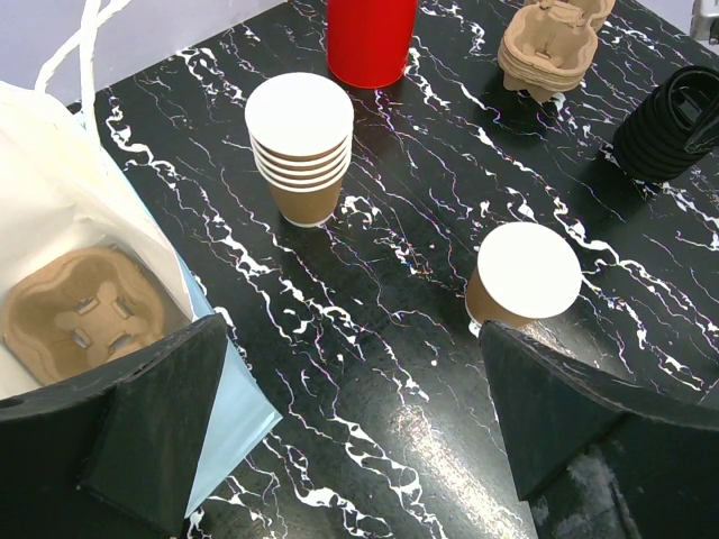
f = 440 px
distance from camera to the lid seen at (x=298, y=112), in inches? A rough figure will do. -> 14 inches
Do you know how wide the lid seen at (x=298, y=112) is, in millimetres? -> 88 millimetres
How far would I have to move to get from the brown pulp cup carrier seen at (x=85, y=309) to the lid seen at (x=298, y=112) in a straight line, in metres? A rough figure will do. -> 0.25 metres
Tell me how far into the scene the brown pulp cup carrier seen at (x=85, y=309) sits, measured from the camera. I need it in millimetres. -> 382 millimetres
